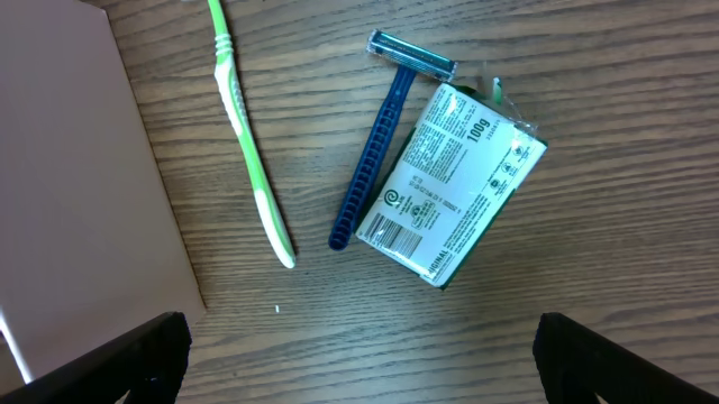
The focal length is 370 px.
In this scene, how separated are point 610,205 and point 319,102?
164 millimetres

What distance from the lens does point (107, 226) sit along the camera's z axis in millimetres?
166

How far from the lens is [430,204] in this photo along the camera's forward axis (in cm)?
17.4

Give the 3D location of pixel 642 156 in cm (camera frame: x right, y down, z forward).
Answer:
(14.6, -2.2, 18.4)

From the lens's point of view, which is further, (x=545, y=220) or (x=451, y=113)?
(x=545, y=220)

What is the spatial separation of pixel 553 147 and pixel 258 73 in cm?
16.0

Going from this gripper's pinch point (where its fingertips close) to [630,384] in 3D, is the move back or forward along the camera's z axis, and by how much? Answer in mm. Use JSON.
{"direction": "back", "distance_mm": 32}

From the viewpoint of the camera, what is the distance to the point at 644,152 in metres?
0.183

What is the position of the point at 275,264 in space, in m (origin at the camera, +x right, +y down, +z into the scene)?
(-0.049, 0.039, 0.221)

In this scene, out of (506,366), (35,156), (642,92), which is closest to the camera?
(35,156)

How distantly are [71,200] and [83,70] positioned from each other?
6.6cm

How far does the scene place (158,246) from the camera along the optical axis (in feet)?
0.656

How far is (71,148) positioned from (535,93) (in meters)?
0.218

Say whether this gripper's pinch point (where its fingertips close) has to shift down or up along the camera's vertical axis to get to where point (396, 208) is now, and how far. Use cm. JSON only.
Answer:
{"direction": "up", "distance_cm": 3.1}

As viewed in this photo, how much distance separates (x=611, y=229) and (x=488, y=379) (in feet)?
0.372

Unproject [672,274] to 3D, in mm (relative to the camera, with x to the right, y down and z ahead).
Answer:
(171, 40, 195)

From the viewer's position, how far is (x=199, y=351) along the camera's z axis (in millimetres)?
242

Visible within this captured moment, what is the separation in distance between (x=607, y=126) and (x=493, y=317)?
4.70 inches

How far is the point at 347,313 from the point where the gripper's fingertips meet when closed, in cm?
13.3

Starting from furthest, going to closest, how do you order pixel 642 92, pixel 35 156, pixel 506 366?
pixel 506 366 → pixel 642 92 → pixel 35 156

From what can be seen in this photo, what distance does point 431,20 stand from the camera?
18.2 cm

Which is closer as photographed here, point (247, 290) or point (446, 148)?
point (446, 148)

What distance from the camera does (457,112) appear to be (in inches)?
6.41

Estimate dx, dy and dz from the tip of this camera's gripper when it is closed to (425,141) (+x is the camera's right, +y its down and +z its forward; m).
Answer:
(0.032, -0.062, 0.073)

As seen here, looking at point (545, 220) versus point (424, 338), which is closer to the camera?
point (545, 220)

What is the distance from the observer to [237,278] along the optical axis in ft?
0.743

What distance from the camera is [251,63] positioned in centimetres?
19.6
